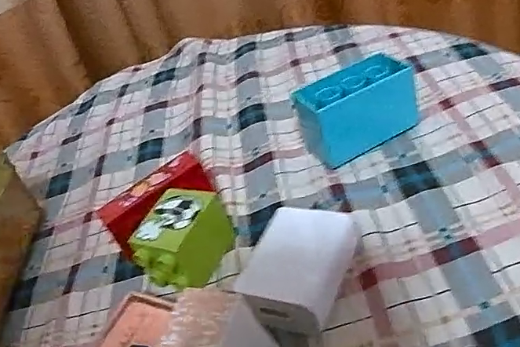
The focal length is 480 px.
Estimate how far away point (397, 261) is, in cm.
20.9
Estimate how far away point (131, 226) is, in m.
0.243
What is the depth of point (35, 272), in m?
0.272
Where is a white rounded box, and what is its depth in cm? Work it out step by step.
Position in the image: (300, 270)
Opposite edges: (255, 246), (341, 286)
Size in the image = √((341 − 255)² + (286 − 246)²) = 95 px
Physical size ≈ 4.1 cm
Depth = focal length × physical size / size in the image = 480 × 4.1 / 95 = 20.7 cm
